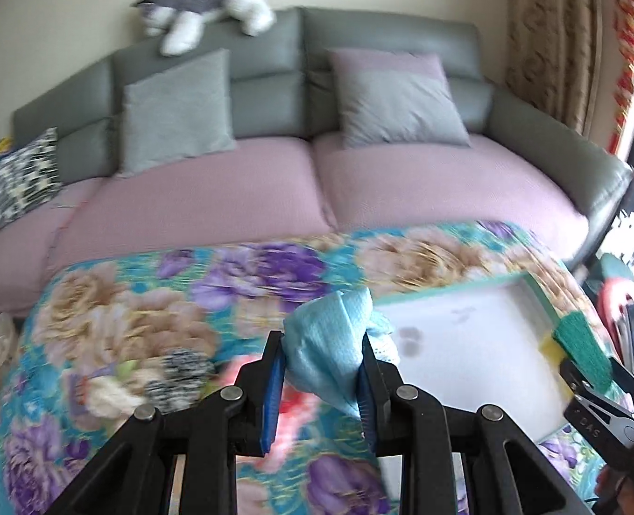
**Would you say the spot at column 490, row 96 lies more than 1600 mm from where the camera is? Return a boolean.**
False

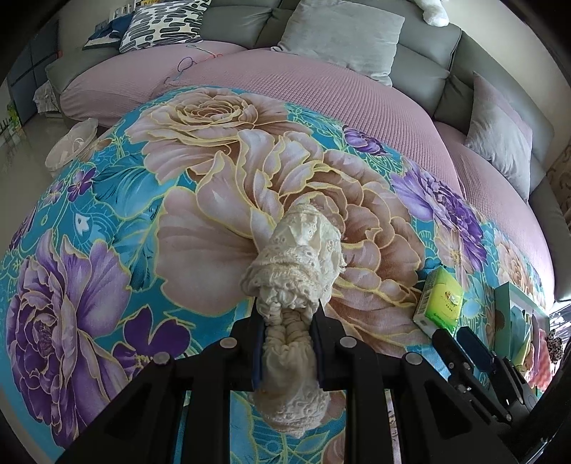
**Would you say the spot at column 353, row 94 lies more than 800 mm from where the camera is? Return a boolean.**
False

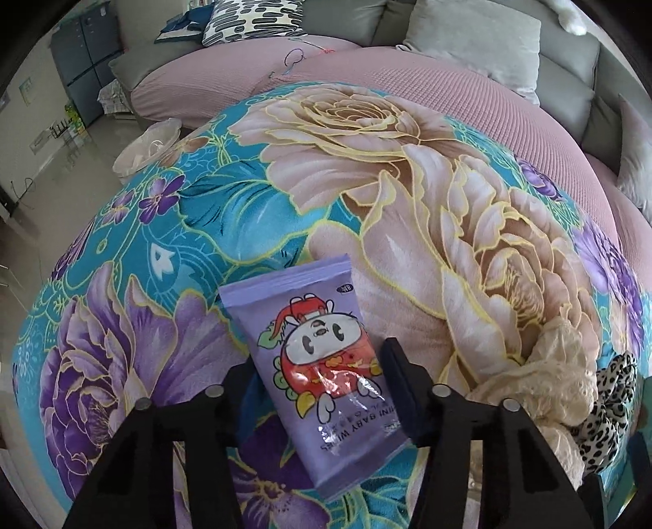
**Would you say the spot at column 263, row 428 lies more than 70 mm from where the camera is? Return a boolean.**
True

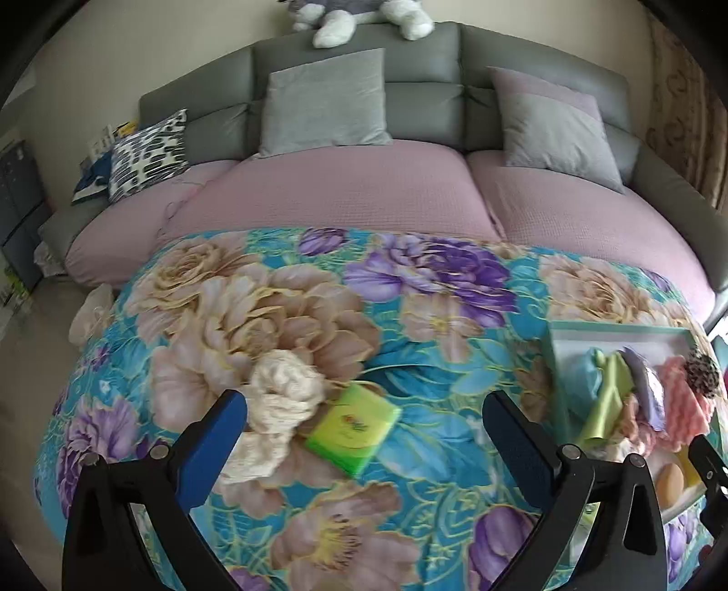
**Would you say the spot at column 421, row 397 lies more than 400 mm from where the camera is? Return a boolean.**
False

